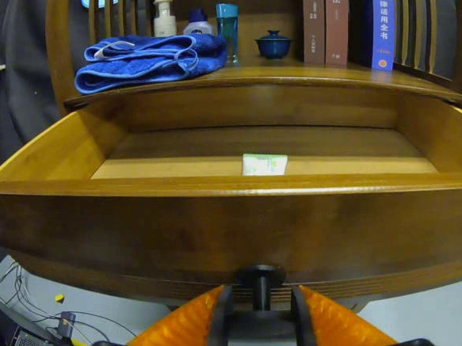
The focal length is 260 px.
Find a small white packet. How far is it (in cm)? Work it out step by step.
Location: (264, 164)
Endpoints: (241, 164), (286, 166)
Span in pixels = sqrt((286 - 241)^2 + (166 - 164)^2) = 45 px
True span ≈ 5.4 cm
Distance = focal length * true span / span in pixels = 260 * 5.4 / 45 = 31.2 cm
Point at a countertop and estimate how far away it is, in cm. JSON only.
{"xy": [307, 76], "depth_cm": 26.7}
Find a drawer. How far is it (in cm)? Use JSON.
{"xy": [258, 226], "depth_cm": 12.1}
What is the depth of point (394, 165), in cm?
32.8
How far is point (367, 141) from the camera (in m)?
0.388
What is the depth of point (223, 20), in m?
0.394
